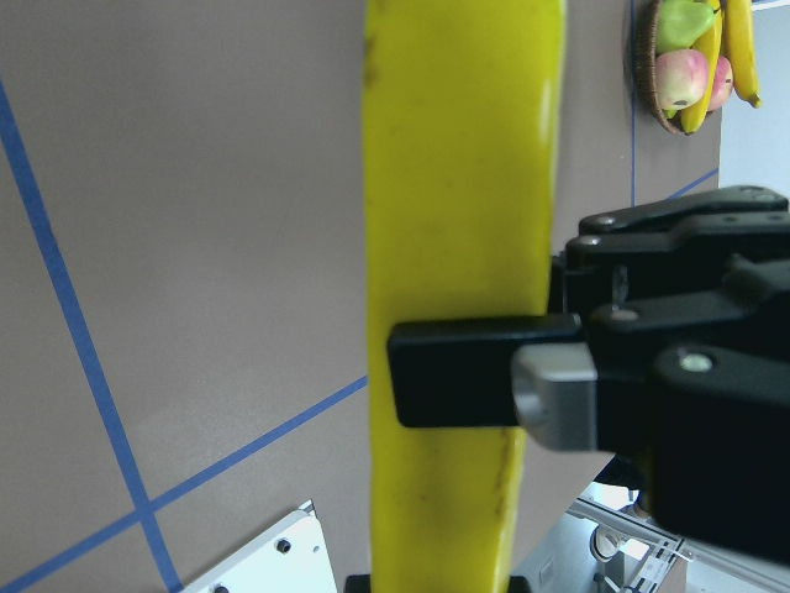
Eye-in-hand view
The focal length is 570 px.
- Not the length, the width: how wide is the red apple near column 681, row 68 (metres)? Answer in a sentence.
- To fit around the red apple near column 681, row 68, the fingers should spread 0.071 m.
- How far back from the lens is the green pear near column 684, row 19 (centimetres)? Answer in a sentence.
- The camera sees the green pear near column 684, row 19 at a depth of 77.8 cm.
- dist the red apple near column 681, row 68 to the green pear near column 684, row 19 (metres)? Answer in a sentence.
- The red apple near column 681, row 68 and the green pear near column 684, row 19 sit about 0.065 m from each other.
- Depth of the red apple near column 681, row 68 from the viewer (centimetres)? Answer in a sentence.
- From the lens, the red apple near column 681, row 68 is about 78.7 cm away.
